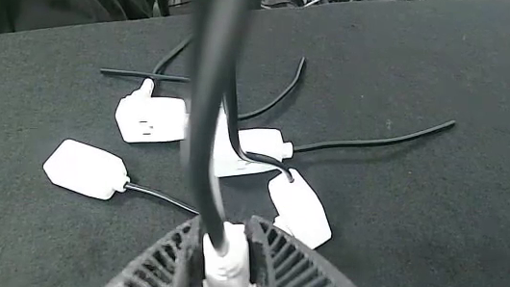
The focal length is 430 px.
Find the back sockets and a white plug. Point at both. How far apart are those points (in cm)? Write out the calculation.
Back sockets: pixel (150, 117), depth ≈ 30.2 cm
White plug: pixel (229, 285), depth ≈ 12.3 cm
Offset across the image ≈ 10.1 cm
Depth offset = 30.2 - 12.3 = 17.9 cm
Total distance = √(offset across the image² + depth offset²) = √(10.1² + 17.9²) = 20.6 cm
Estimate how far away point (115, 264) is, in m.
0.262
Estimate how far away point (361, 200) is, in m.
0.282
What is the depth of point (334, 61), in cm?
35.0
